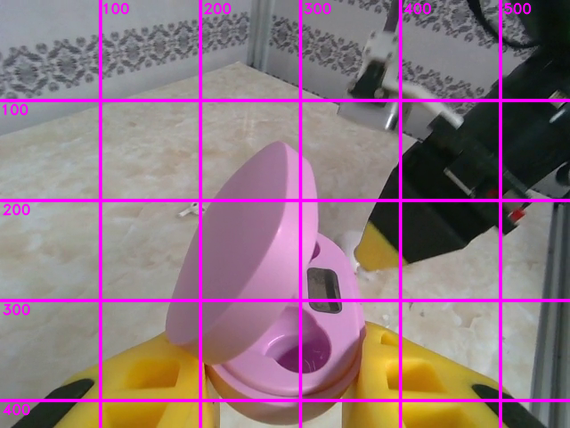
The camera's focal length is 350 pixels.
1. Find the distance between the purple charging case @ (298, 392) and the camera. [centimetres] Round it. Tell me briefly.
Estimated at 7 centimeters.
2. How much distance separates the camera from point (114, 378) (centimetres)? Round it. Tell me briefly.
Roughly 6 centimeters from the viewpoint.
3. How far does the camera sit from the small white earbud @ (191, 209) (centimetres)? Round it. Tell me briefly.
That's 43 centimeters.
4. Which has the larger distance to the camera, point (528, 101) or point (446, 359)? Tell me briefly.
Point (528, 101).
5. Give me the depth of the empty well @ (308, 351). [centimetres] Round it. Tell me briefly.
8 centimeters from the camera.
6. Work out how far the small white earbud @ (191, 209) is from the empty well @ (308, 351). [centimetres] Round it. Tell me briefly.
Just about 37 centimeters.
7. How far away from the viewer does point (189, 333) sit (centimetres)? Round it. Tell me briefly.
The camera is 6 centimeters from point (189, 333).
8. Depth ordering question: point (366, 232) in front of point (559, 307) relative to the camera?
Yes.
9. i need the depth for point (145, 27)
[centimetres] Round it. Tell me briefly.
61 centimeters from the camera.
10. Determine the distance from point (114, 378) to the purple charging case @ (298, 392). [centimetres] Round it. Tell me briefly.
Roughly 3 centimeters in a straight line.
